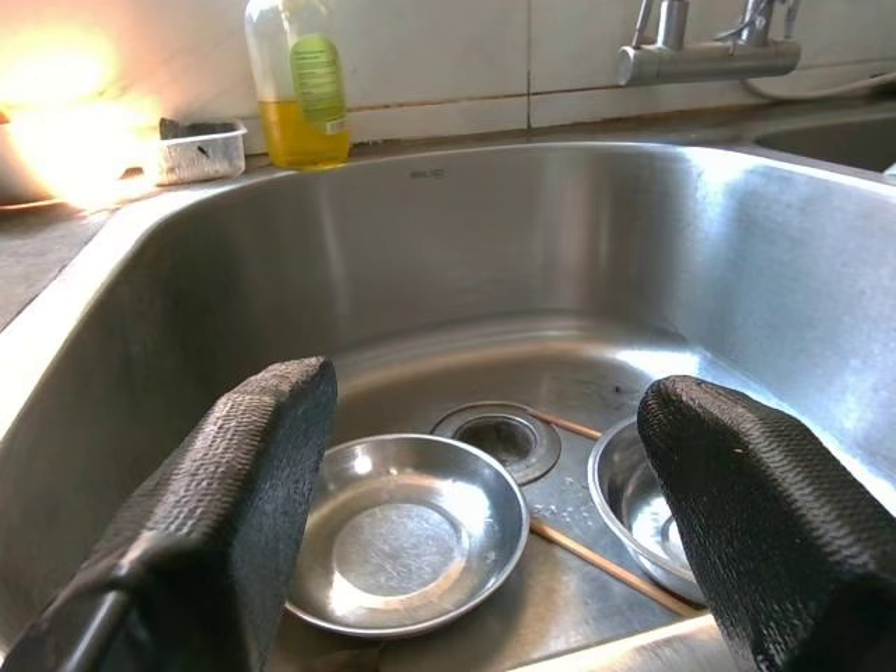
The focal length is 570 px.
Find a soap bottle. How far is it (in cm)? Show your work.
Position in the image: (294, 56)
Edges: (256, 87), (341, 78)
Apparent size = sqrt((341 - 256)**2 + (87 - 78)**2) = 85 px
Actual size ~ 6.5 cm
Depth = focal length * actual size / apparent size = 570 * 6.5 / 85 = 43.6 cm
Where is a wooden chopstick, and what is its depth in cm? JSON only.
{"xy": [651, 591], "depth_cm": 32.9}
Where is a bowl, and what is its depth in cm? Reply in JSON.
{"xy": [417, 525], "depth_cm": 37.8}
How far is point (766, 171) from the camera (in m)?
0.406
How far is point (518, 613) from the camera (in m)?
0.325
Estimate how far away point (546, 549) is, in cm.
36.2
